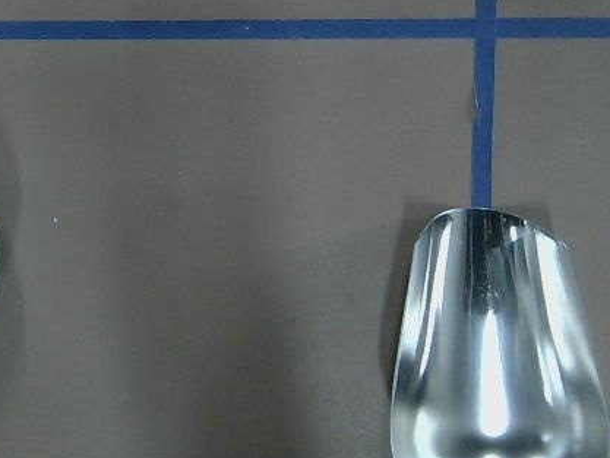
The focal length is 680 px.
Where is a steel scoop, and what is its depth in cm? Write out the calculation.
Location: (498, 397)
Endpoints: (400, 347), (590, 347)
Size in the image = 590 - 400 = 190 px
Actual size: about 8.9 cm
Depth = focal length * actual size / size in the image = 680 * 8.9 / 190 = 31.9 cm
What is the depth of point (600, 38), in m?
0.330
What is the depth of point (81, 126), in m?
0.359
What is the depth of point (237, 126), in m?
0.350
